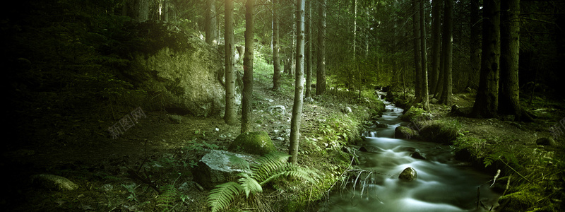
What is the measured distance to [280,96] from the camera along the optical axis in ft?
41.8

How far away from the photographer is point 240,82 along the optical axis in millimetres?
8430

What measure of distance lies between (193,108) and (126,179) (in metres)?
3.74

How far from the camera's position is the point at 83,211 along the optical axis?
8.91ft

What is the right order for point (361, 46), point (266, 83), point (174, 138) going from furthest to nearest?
1. point (361, 46)
2. point (266, 83)
3. point (174, 138)

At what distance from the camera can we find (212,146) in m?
4.82

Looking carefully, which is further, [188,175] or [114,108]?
[114,108]

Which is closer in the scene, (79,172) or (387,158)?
(79,172)

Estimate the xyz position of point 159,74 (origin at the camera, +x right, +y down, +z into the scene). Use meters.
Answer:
(-3.61, -0.93, 6.85)

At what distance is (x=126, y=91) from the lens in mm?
5359

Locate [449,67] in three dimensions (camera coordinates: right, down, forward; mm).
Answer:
(8356, -1925, 11625)

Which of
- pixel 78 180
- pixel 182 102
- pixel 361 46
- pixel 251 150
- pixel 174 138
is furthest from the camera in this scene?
pixel 361 46

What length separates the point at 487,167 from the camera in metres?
5.55

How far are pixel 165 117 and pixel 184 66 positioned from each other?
5.46 ft

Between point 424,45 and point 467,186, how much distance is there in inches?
310

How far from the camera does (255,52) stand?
25250mm

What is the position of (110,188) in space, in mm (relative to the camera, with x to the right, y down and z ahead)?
(-2402, 1149, 3246)

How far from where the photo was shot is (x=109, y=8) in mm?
5945

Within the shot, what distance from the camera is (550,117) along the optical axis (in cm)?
769

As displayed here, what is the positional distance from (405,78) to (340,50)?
4896 millimetres

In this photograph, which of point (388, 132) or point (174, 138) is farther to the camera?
point (388, 132)

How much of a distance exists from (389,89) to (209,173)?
20.5 meters

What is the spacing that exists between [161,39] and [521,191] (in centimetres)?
876
